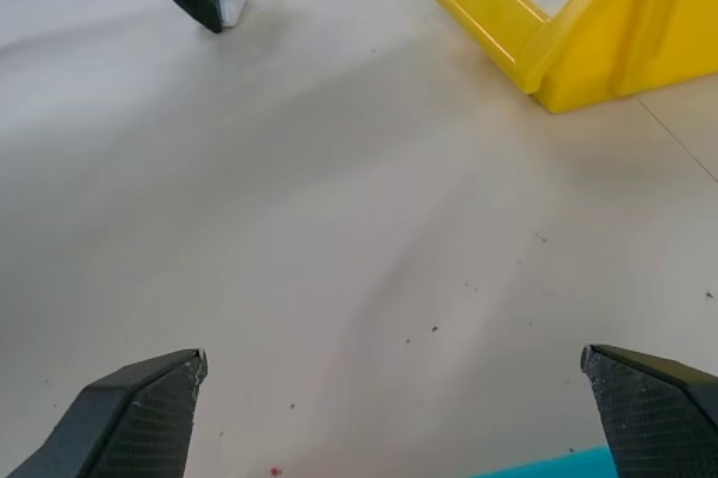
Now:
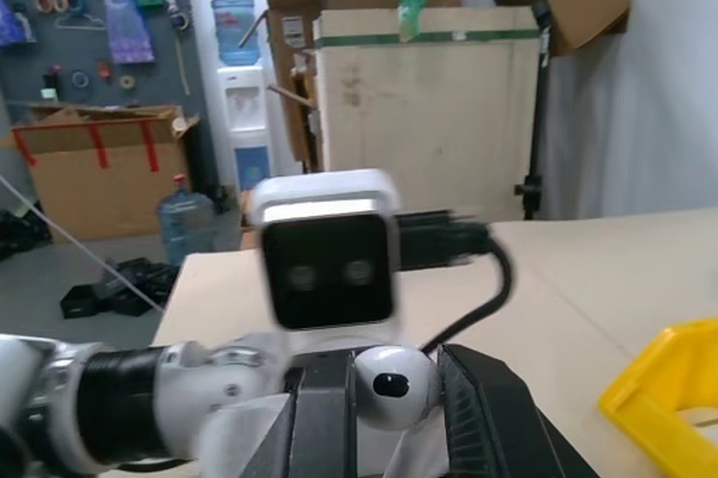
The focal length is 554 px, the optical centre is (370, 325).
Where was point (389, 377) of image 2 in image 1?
moved
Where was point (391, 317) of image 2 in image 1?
out of view
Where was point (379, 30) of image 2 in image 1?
out of view
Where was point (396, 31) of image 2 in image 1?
out of view
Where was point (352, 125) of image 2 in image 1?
out of view
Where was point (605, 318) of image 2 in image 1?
out of view
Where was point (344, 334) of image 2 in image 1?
out of view
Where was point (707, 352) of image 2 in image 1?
out of view
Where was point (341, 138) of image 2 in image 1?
out of view
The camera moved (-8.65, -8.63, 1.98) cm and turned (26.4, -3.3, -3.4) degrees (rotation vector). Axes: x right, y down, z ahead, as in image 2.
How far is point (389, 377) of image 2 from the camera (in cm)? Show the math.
Match in image 1: it moved, so can't triangulate
Depth by eye: about 9.8 cm
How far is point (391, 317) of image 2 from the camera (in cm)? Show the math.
Match in image 1: out of view, so can't triangulate
Depth by eye: about 18.8 cm
